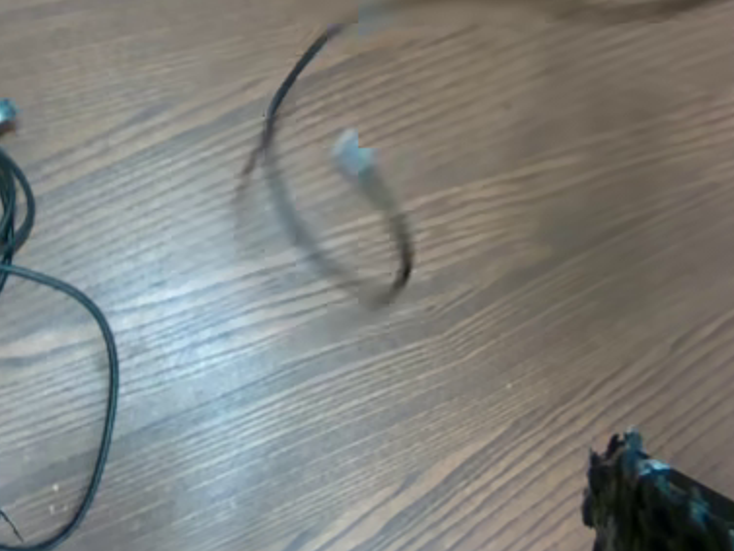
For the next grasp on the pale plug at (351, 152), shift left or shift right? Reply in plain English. The side of the gripper that the pale plug at (351, 152) is on is the right.
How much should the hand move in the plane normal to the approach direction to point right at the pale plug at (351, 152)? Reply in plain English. In the gripper's frame, pointing the fingers straight at the pale plug at (351, 152) calls for a shift of 4 centimetres to the right and 6 centimetres down.
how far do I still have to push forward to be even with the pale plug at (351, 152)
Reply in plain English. Measured along the approach axis, the fingertips are short of the pale plug at (351, 152) by 36 centimetres.
